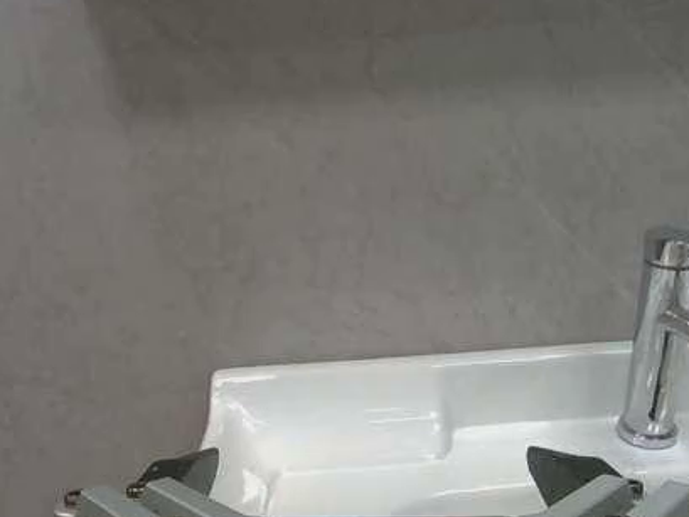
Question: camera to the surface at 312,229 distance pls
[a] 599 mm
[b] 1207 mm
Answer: [a]

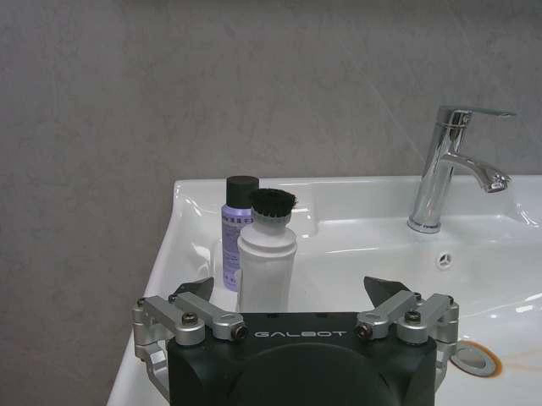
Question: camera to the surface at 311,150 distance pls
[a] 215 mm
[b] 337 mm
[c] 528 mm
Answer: [c]

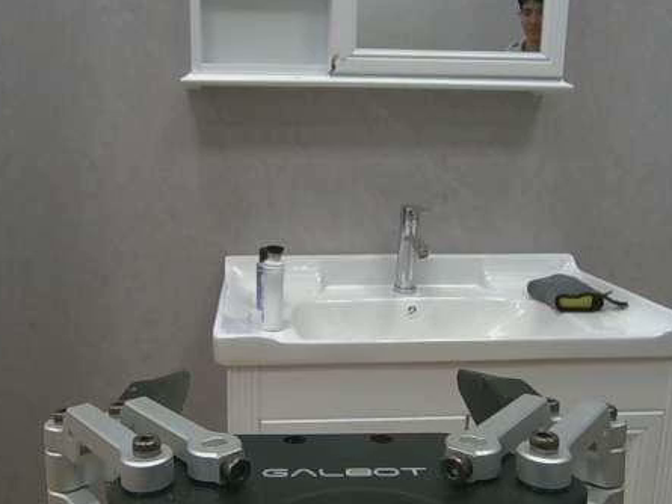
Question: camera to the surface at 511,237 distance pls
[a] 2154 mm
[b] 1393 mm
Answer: [b]

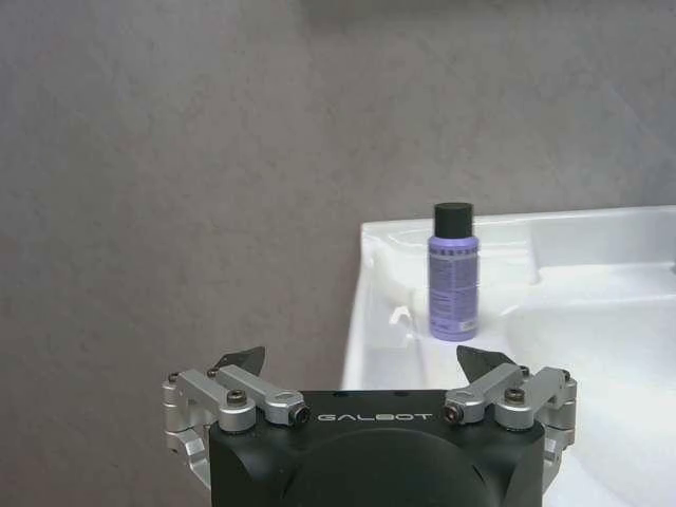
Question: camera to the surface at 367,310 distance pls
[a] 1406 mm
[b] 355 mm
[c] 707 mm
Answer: [b]

